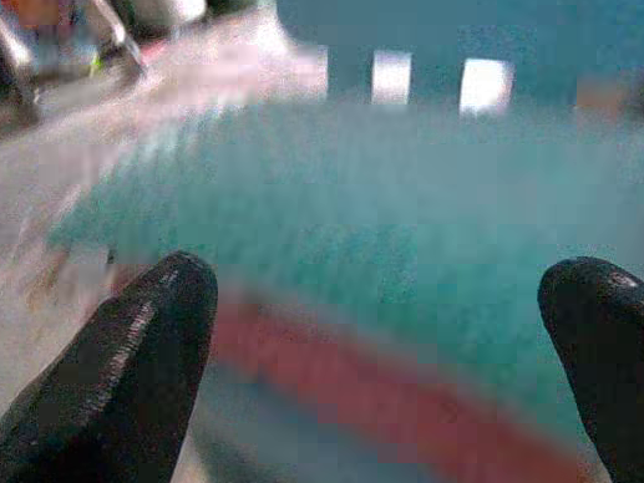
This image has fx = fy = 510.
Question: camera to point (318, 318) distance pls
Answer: Roughly 9.5 in from the viewpoint.

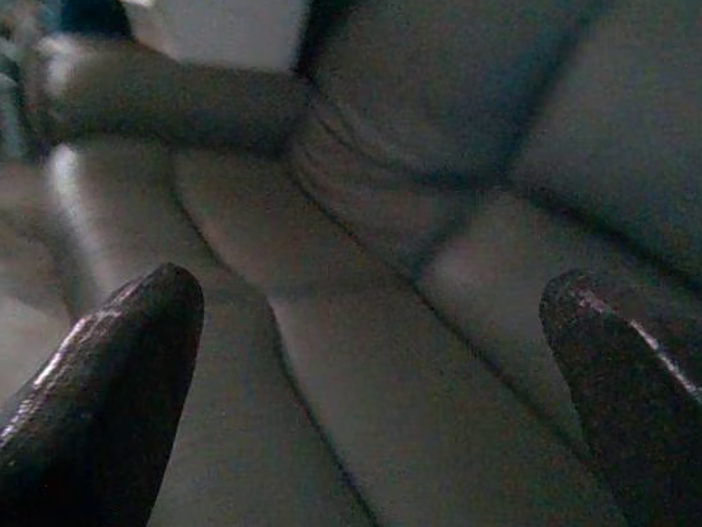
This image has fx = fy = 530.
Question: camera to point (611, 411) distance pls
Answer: Roughly 3.2 in from the viewpoint.

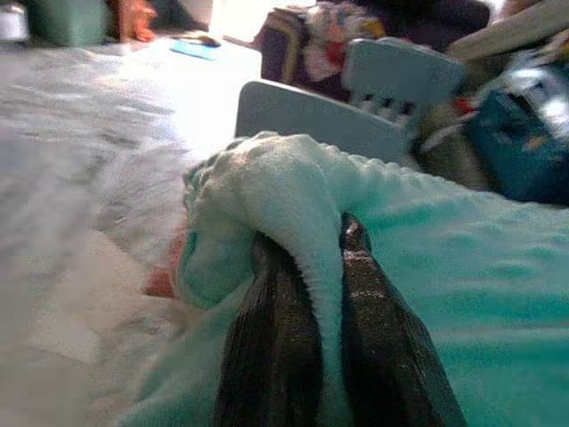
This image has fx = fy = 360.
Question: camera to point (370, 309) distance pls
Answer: Roughly 2.5 in from the viewpoint.

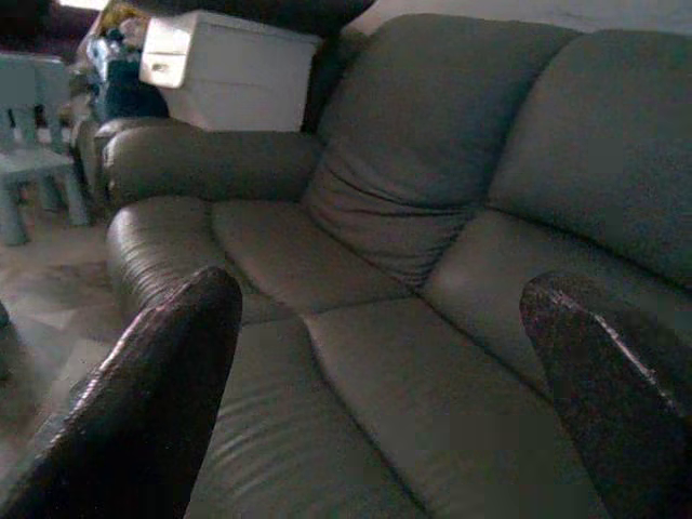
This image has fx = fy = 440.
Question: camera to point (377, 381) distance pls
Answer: Roughly 26.9 in from the viewpoint.

